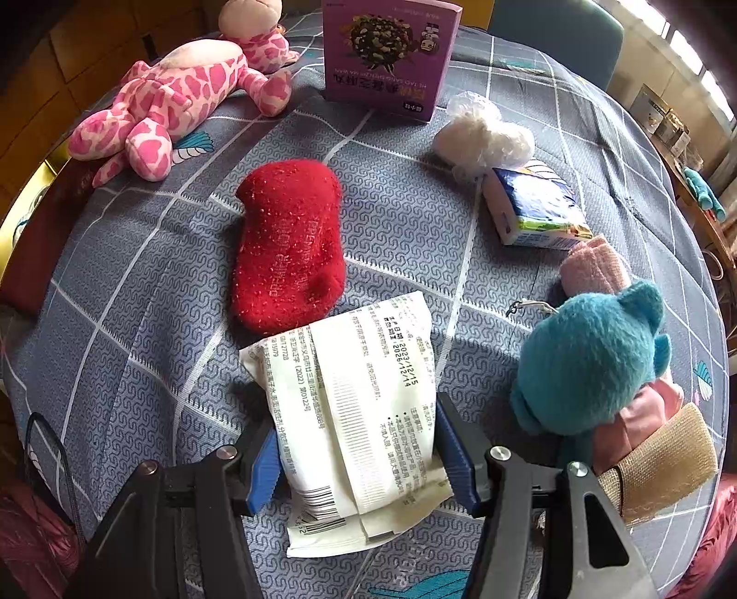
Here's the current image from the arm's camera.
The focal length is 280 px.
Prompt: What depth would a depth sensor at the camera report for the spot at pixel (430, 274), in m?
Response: Roughly 0.146 m

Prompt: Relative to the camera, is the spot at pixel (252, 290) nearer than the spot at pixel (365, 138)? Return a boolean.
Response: True

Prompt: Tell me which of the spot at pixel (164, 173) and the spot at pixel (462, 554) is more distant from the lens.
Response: The spot at pixel (164, 173)

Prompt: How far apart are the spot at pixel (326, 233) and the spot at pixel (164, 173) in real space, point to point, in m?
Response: Roughly 0.151 m

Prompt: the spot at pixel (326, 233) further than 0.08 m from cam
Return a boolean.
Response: True

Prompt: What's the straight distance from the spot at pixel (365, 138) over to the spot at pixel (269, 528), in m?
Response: Roughly 0.252 m

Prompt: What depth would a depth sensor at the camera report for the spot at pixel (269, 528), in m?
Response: Roughly 0.091 m

